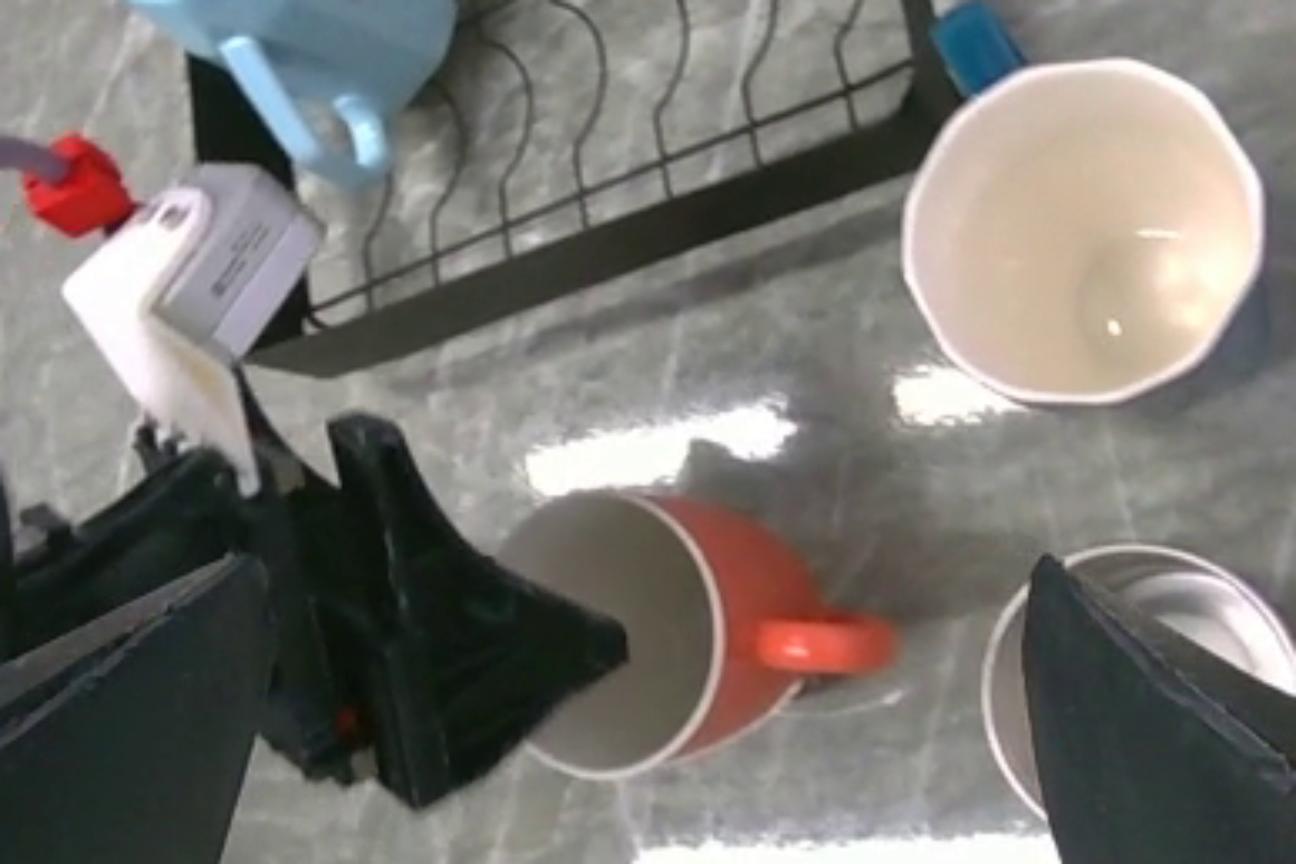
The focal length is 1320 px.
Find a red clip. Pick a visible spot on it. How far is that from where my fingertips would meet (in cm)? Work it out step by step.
Where the fingertips would meet: at (638, 602), depth: about 14.9 cm
Red clip: at (82, 172), depth: about 31.1 cm
Forward = object depth - fingertip depth = 31.1 - 14.9 = 16.2 cm
Right of the fingertips: about -13.8 cm
Down from the fingertips: about -8.2 cm
Distance = sqrt(forward^2 + right^2 + down^2) = sqrt(16.2^2 + (-13.8)^2 + (-8.2)^2) = 22.8 cm
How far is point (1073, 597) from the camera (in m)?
0.134
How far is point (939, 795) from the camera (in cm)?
42.8
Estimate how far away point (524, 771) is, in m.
0.506
